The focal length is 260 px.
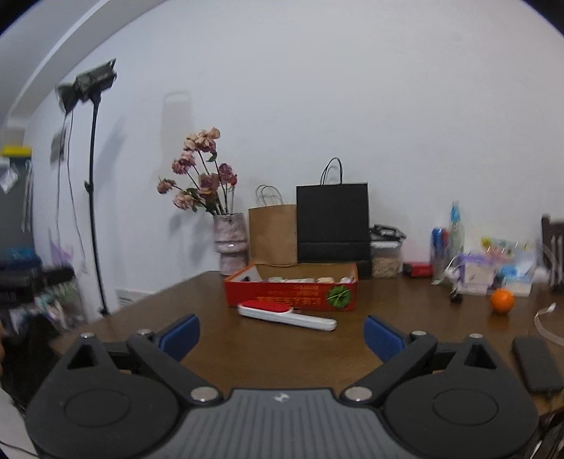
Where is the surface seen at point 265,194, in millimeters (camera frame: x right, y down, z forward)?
(-72, -242, 1045)

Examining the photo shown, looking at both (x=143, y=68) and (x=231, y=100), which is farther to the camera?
(x=143, y=68)

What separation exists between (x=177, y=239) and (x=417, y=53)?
1.41m

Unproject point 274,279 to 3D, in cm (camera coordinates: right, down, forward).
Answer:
(-2.9, 7.8, 83.6)

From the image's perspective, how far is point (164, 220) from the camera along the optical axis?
1.22 metres

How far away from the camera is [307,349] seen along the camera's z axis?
43.8 centimetres

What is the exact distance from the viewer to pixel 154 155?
3.876ft

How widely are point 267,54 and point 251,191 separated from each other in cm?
65.7

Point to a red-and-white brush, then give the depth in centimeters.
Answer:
[285,316], 54.2 centimeters

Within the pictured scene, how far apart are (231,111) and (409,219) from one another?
2.869ft

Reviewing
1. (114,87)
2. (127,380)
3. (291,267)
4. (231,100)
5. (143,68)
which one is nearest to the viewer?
(127,380)

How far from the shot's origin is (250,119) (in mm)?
1012

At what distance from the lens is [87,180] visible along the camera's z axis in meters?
1.38

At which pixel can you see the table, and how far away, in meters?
(405, 317), 0.523 meters

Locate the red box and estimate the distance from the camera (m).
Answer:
(292, 294), 0.620 m

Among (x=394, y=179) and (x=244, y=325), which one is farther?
(x=394, y=179)

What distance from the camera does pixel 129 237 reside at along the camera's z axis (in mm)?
1314

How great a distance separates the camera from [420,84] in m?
0.79

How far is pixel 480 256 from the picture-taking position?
0.65 metres

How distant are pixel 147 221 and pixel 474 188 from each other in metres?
1.53
